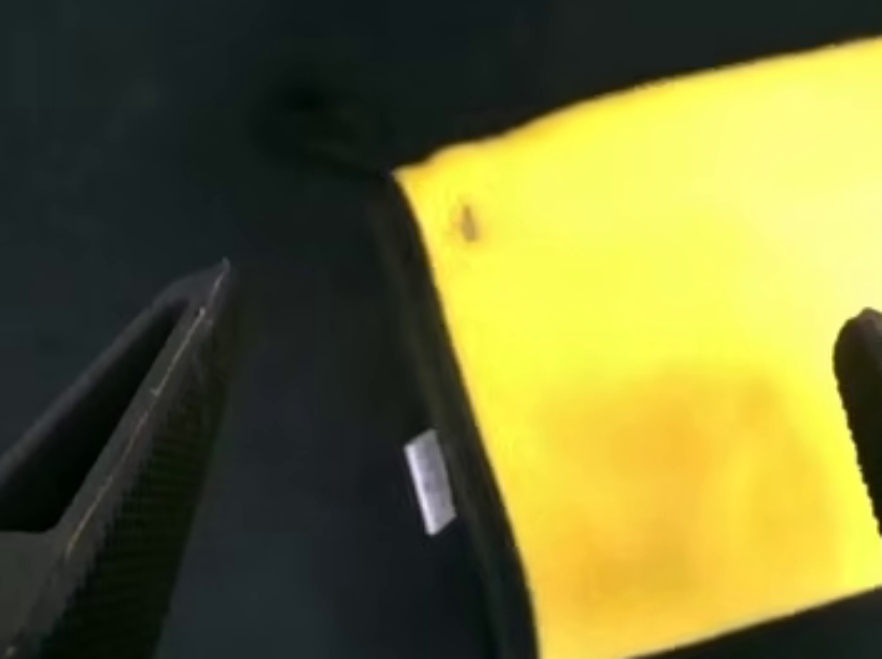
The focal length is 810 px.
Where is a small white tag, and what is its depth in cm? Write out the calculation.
Location: (428, 488)
Edges: (419, 435), (443, 529)
Size in the image = √((443 - 419)² + (529 - 435)²) = 97 px
Real size ≈ 2.5 cm
Depth = focal length × real size / size in the image = 810 × 2.5 / 97 = 20.9 cm
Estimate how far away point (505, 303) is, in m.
0.19
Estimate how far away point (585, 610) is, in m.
0.19
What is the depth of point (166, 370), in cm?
9.7
